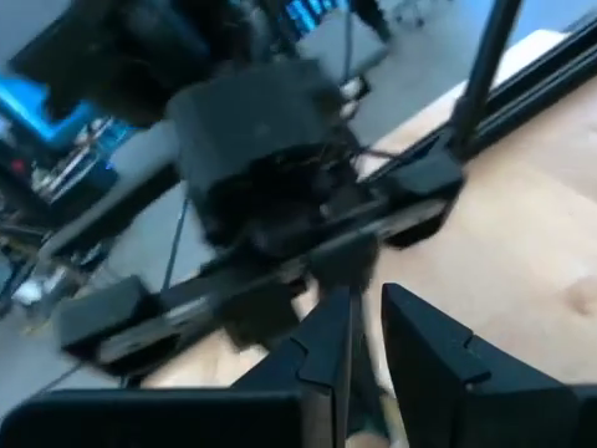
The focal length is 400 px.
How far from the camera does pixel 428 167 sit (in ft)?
0.577

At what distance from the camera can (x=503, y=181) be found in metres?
0.389

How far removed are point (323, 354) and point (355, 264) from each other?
0.098 meters

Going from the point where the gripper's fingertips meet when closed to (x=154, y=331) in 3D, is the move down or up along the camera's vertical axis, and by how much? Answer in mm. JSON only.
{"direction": "down", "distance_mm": 22}

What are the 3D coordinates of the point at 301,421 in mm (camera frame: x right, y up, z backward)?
(0, -18, -36)

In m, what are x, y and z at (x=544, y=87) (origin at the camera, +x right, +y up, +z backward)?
(0.273, 0.152, -0.430)

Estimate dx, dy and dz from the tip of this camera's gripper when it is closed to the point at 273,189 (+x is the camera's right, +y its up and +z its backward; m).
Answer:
(-0.027, 0.034, -0.052)

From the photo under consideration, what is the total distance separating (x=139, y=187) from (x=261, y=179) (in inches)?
27.05

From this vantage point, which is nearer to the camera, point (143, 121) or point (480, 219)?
point (143, 121)

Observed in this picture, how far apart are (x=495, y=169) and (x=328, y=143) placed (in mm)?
329

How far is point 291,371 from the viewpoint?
62 mm

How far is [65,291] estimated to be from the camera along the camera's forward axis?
3.905m

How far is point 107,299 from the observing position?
0.151 metres

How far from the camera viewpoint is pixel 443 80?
2.230m

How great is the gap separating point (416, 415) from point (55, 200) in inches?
35.02

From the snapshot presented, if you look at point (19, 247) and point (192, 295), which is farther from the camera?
point (19, 247)

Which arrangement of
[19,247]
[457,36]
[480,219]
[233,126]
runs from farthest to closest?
1. [19,247]
2. [457,36]
3. [480,219]
4. [233,126]

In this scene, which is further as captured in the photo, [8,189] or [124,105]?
[8,189]

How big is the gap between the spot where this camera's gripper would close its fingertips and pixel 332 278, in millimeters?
53

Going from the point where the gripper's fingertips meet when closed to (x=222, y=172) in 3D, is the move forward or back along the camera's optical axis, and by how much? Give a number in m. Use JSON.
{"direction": "forward", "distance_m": 0.023}

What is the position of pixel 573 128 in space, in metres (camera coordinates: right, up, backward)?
(0.272, 0.094, -0.379)

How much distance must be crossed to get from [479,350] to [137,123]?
0.174 meters

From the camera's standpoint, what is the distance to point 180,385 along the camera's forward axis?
18.75 inches

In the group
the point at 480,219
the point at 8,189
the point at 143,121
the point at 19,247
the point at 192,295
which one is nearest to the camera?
the point at 192,295

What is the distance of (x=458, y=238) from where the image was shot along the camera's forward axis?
0.373 meters

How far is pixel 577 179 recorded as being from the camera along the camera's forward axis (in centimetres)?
33.5

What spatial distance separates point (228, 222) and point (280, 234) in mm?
21
